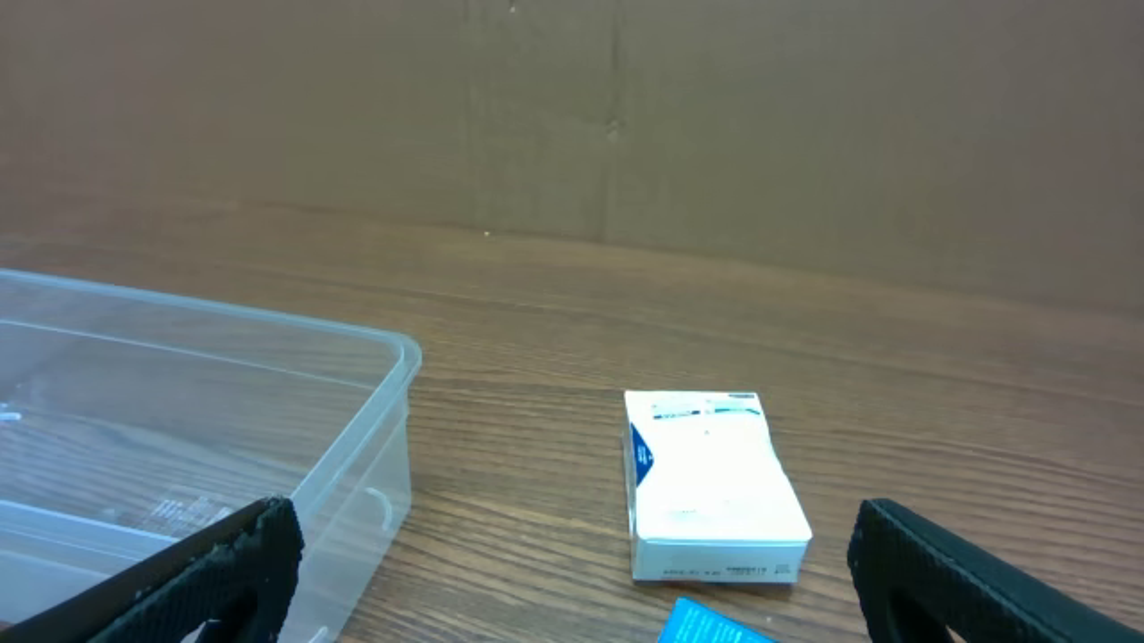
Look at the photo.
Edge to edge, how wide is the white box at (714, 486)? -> about 8.0 cm
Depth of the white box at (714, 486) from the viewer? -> about 28.6 cm
